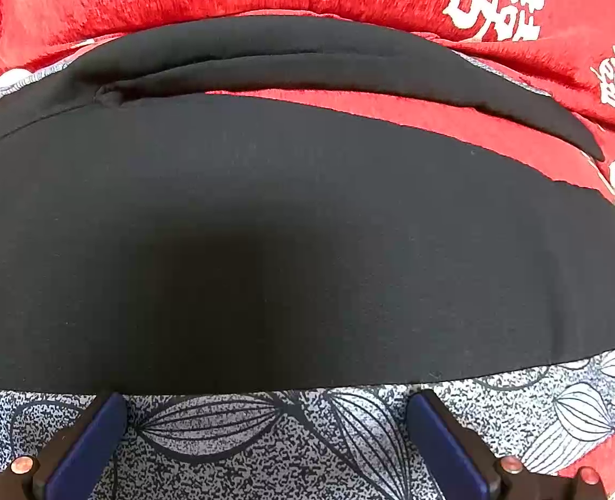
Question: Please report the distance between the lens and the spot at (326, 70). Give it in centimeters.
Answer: It's roughly 21.0 centimeters from the lens.

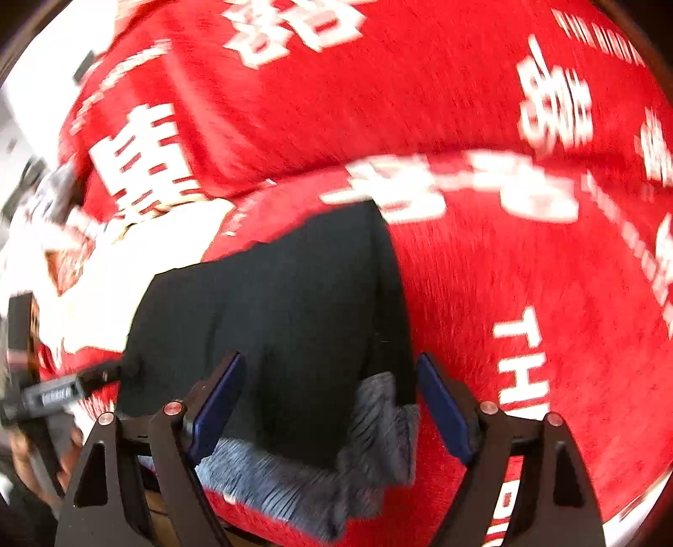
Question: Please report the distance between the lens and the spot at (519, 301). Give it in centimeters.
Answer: It's roughly 17.1 centimeters from the lens.

